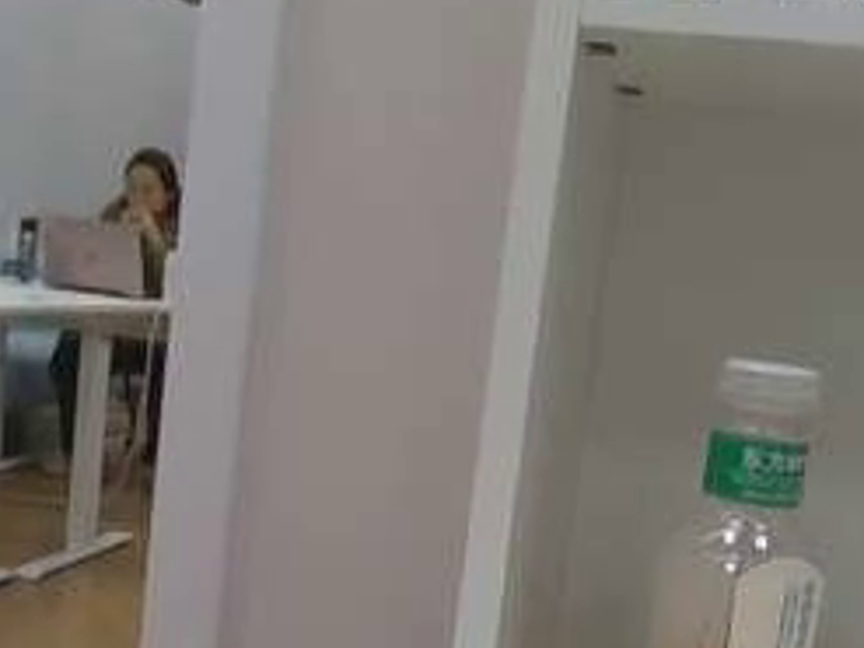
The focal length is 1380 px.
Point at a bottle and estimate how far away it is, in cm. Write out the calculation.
Position in the image: (743, 597)
Edge pixels: (658, 590), (816, 620)
Apparent size = √((816 - 658)² + (620 - 590)²) = 161 px
Actual size ≈ 6.5 cm
Depth = focal length · actual size / apparent size = 1380 · 6.5 / 161 = 55.7 cm
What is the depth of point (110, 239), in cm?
435.2
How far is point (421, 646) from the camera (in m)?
0.864
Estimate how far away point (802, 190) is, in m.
0.749
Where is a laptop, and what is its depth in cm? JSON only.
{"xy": [82, 253], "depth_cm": 441.5}
